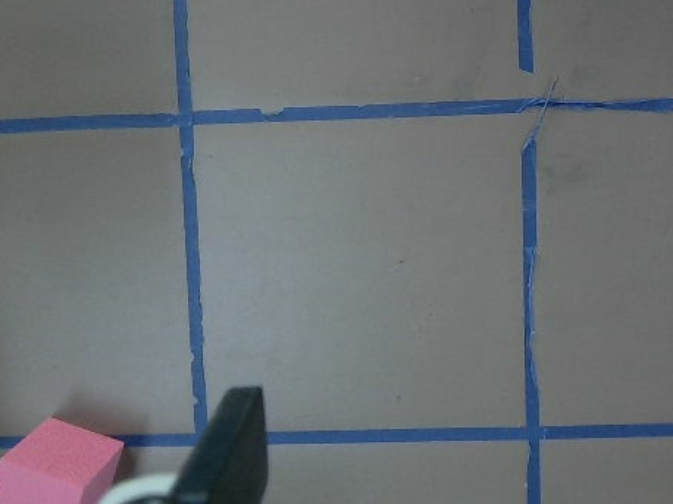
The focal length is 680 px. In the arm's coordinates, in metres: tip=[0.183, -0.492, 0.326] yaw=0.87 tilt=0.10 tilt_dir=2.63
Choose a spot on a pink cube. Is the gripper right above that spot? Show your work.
Pink cube: pixel (63, 463)
Going straight down, the gripper lands at: (448, 232)
Error right in the picture ≈ -0.265 m
Error up in the picture ≈ -0.148 m
Picture right, in the arm's axes = (cos(yaw), sin(yaw)) = (cos(0.87), sin(0.87)) = (0.645, 0.764)
Picture up, in the arm's axes = (-sin(yaw), cos(yaw)) = (-0.764, 0.645)
Move = error right * picture right + error up * picture up = -0.265 * (0.645, 0.764) + (-0.148) * (-0.764, 0.645) = (-0.058, -0.298) m
Goal = tip + move = (0.183, -0.492) + (-0.058, -0.298) = (0.125, -0.790) m
Length of the move = sqrt((-0.058)^2 + (-0.298)^2) = 0.304 m
Lined up (within 0.02 m)? 0.304 >= 0.02, so no
